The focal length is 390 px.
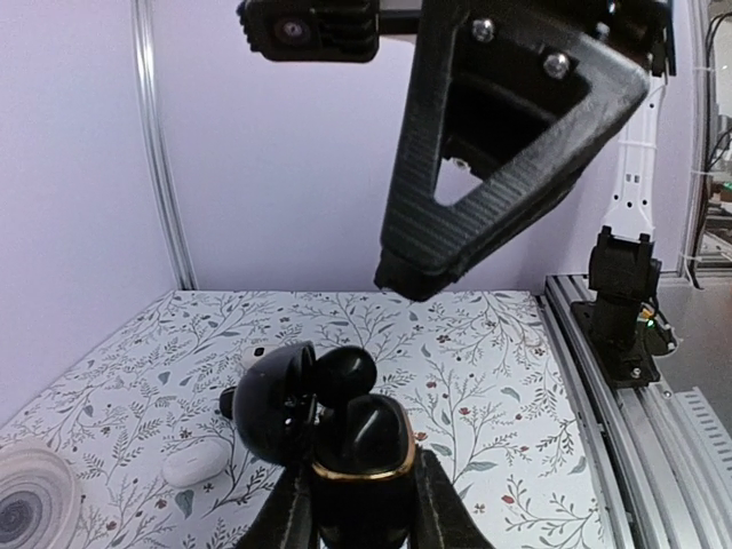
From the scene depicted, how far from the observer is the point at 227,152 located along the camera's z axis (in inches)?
26.90

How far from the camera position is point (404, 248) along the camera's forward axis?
83 millimetres

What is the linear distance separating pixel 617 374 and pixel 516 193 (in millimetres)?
406

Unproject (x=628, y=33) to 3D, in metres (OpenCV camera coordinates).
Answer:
(0.076, -0.067, 0.079)

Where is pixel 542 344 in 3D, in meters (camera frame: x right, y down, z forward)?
(0.233, 0.098, 0.463)

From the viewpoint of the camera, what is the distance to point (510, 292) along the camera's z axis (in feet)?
2.016

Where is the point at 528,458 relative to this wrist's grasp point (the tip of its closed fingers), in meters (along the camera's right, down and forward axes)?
(0.150, 0.119, 0.210)

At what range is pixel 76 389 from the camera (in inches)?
17.54

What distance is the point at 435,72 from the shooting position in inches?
3.40

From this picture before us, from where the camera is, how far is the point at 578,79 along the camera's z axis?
0.079 m

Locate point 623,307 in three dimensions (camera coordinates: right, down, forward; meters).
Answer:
(0.313, 0.046, 0.394)

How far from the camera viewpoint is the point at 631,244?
363 mm

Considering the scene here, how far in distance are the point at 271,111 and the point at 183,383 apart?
0.467m

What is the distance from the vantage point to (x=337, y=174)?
25.81 inches

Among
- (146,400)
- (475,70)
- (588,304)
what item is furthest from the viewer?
(588,304)

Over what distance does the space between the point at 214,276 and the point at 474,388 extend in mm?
600

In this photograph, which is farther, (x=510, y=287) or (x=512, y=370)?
(x=510, y=287)

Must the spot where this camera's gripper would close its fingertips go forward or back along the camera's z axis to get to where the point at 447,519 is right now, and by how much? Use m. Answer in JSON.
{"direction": "back", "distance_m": 0.033}

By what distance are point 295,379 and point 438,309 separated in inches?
20.75

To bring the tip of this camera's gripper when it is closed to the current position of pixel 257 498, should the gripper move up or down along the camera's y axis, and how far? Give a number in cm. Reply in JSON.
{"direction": "down", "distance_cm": 14.9}

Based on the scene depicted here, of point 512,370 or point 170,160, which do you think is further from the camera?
point 170,160

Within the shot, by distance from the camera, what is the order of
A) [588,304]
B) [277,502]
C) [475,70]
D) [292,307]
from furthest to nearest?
[292,307] > [588,304] > [475,70] > [277,502]

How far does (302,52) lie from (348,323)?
0.471m

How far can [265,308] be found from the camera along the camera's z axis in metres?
0.647

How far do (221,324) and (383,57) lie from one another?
50.7 centimetres

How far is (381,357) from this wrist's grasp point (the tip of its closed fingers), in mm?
397
